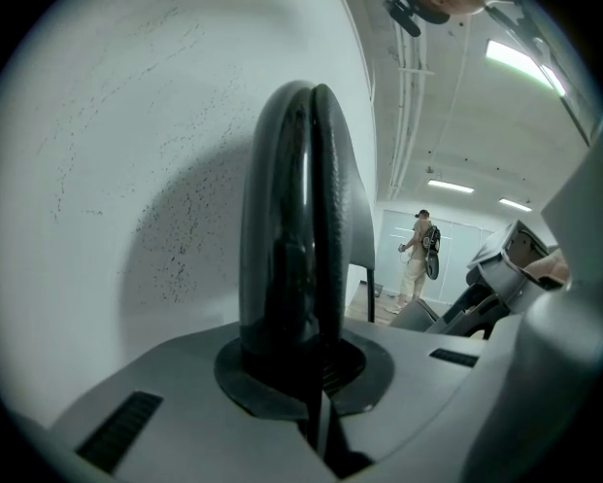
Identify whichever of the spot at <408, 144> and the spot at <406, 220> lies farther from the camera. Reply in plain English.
The spot at <406, 220> is the more distant one.
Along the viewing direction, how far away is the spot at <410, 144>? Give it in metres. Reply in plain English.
1.70 m or so.
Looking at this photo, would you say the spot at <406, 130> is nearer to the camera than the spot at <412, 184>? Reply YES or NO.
YES.
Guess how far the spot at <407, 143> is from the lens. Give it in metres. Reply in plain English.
Roughly 1.75 m.
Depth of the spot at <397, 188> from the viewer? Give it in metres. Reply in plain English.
Estimated at 3.07 m.
